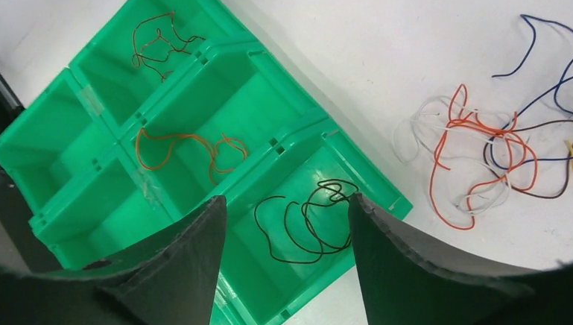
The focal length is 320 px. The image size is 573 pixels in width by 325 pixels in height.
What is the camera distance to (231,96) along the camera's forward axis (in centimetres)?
39.1

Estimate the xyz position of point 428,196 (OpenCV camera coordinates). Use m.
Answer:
(0.146, 0.035, 0.329)

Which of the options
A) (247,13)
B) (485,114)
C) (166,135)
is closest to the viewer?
(485,114)

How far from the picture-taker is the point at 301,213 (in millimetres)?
356

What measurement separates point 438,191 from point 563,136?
0.126 metres

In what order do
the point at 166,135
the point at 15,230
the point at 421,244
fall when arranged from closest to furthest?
1. the point at 421,244
2. the point at 166,135
3. the point at 15,230

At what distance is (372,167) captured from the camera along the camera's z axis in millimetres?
313

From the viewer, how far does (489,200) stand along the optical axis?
0.313 meters

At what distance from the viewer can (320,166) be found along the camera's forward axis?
13.93 inches

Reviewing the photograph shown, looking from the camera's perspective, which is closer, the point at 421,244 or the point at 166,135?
the point at 421,244

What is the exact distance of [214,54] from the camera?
0.317 meters

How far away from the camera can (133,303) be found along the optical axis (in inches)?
2.39

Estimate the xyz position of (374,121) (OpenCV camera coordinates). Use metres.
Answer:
(0.096, -0.045, 0.350)

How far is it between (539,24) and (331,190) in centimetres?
26.7

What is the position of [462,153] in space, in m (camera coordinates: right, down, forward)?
(0.179, -0.010, 0.324)

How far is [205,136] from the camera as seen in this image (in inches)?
15.56

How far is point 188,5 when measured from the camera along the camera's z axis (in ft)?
1.298

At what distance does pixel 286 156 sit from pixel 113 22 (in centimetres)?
24.9

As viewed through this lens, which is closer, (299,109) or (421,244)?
(421,244)

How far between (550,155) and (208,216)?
340 millimetres

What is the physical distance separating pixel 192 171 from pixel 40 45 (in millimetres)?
335

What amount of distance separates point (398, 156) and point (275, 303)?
0.646ft

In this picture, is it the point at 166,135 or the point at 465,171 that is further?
the point at 166,135
